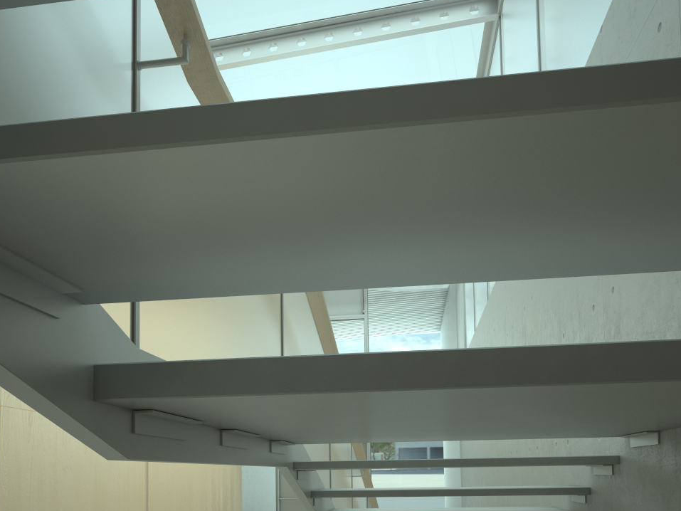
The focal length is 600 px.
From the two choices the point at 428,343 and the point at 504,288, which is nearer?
the point at 504,288

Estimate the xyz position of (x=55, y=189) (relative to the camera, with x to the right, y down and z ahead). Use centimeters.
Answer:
(-31, -7, 71)

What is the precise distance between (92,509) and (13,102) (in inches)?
264

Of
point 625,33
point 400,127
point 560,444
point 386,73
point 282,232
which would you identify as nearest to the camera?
point 400,127

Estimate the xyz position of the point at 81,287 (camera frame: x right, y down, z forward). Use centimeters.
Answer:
(-43, 5, 103)

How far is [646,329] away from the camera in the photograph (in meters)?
2.43

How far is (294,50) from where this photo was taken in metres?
7.29

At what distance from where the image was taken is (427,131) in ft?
2.04

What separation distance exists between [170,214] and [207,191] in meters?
0.08

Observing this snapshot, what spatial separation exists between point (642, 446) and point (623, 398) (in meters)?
1.41

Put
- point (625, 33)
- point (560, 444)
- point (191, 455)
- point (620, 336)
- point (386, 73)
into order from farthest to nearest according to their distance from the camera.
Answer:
point (386, 73) > point (560, 444) > point (625, 33) > point (620, 336) > point (191, 455)

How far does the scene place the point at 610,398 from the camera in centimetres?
119

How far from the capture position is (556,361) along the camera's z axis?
1019mm

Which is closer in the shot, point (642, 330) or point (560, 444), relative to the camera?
point (642, 330)

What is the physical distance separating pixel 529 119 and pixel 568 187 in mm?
158

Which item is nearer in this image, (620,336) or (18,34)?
(18,34)

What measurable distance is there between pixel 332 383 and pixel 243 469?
486 inches

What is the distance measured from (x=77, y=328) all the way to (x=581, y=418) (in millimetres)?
1294

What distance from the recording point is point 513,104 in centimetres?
60

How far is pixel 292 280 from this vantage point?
1.02 metres

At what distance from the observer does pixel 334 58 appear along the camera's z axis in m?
7.87

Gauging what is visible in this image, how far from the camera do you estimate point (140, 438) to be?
126 centimetres

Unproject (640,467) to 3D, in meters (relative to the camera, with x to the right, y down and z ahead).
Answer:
(1.24, 0.84, 2.37)
